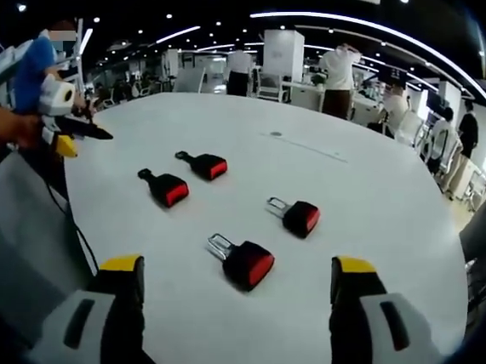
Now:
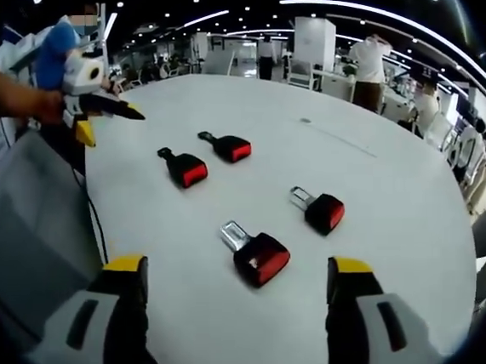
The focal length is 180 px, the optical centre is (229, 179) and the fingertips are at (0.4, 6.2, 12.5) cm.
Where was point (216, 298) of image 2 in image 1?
[210, 303]
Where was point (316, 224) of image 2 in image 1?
[294, 229]
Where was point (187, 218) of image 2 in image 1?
[174, 234]
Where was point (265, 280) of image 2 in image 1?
[254, 283]
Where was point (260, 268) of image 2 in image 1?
[248, 272]
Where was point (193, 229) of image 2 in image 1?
[181, 244]
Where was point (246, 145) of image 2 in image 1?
[222, 162]
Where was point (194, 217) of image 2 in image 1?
[180, 233]
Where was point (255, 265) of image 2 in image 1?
[244, 270]
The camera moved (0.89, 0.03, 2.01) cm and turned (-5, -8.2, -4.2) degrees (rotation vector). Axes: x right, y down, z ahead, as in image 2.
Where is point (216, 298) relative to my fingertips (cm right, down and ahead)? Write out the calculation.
In image 1: (210, 303)
Lens distortion: too large to triangulate
Depth ≈ 16.2 cm
Right of the camera ≈ -1.4 cm
Down from the camera ≈ 12.7 cm
Offset = (right, down, depth) - fingertips = (-1.4, 12.7, 16.2) - (0.4, 6.2, 12.5) = (-1.8, 6.5, 3.7) cm
Is that point where the fingertips would close? no
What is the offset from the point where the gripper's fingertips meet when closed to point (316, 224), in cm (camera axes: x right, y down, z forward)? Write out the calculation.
In image 1: (294, 229)
Lens distortion: too large to triangulate
Depth ≈ 22.0 cm
Right of the camera ≈ 11.8 cm
Down from the camera ≈ 6.2 cm
Offset = (right, down, depth) - fingertips = (11.8, 6.2, 22.0) - (0.4, 6.2, 12.5) = (11.4, 0.0, 9.5) cm
Is that point where the fingertips would close? no
